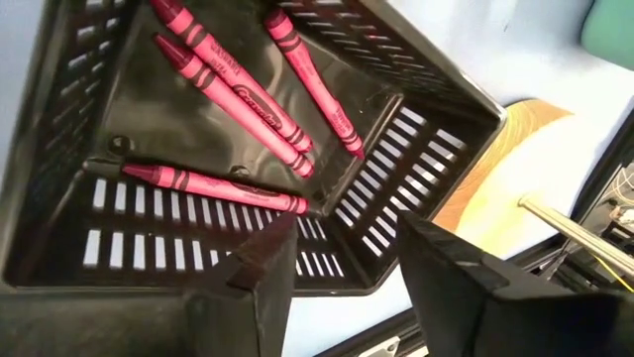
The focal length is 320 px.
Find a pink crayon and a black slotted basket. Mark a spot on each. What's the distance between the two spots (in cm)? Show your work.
Pink crayon: at (188, 63), depth ≈ 11.6 cm
Black slotted basket: at (102, 231), depth ≈ 11.2 cm
Offset in the image plane ≈ 6.6 cm
Depth offset = 11.6 - 11.2 = 0.4 cm
Distance = √(offset in the image plane² + depth offset²) = √(6.6² + 0.4²) = 6.6 cm
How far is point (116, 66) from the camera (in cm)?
11.1
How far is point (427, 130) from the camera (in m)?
0.163
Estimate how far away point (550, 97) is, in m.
0.249
